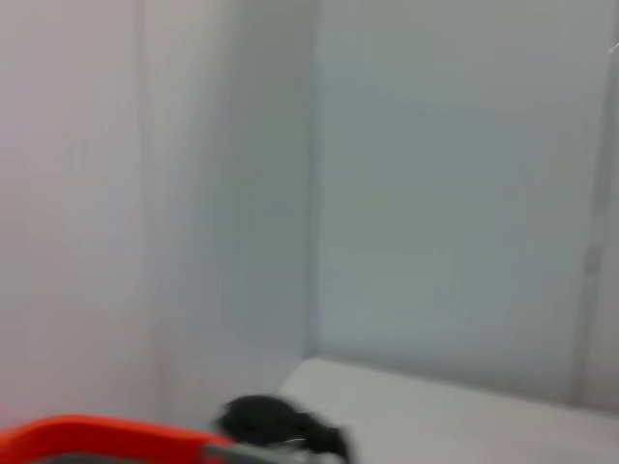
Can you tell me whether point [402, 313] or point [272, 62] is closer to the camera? point [272, 62]
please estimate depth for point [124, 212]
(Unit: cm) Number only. 49.3
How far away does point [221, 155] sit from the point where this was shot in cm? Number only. 63.7
